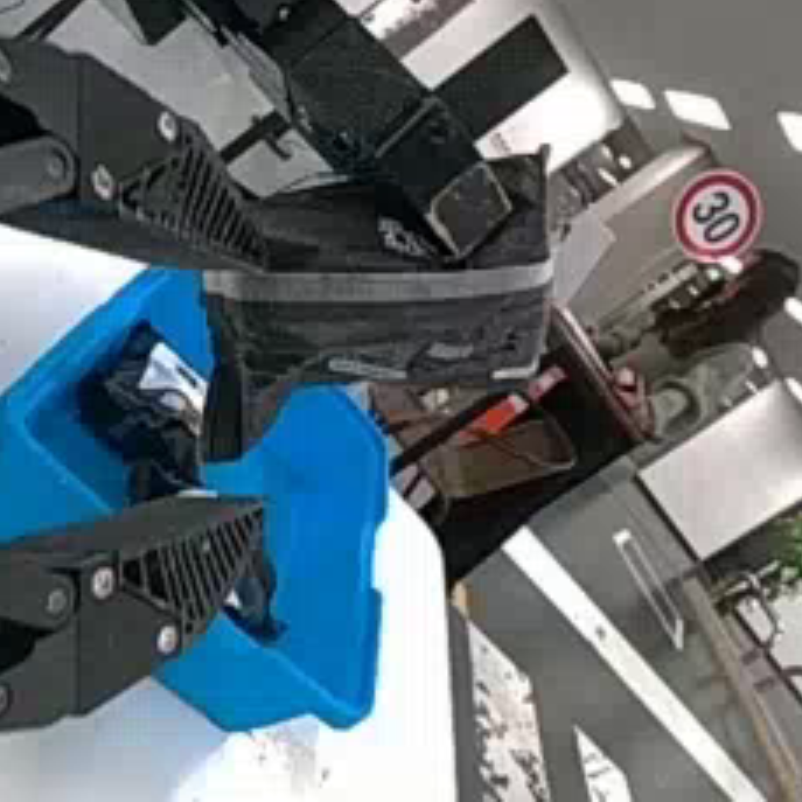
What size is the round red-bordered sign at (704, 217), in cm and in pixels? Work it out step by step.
Real span ≈ 40.6 cm
Endpoints: (674, 217), (761, 217)
Span in the image = 761 - 674 = 87 px
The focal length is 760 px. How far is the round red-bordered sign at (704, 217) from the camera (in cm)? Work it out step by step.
Depth = focal length × real span / span in the image = 760 × 40.6 / 87 = 354.7 cm
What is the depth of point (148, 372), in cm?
48.9
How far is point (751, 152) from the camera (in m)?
5.12
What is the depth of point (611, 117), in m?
7.10
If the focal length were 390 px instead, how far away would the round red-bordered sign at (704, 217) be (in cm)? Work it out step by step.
Depth = focal length × real span / span in the image = 390 × 40.6 / 87 = 182.0 cm
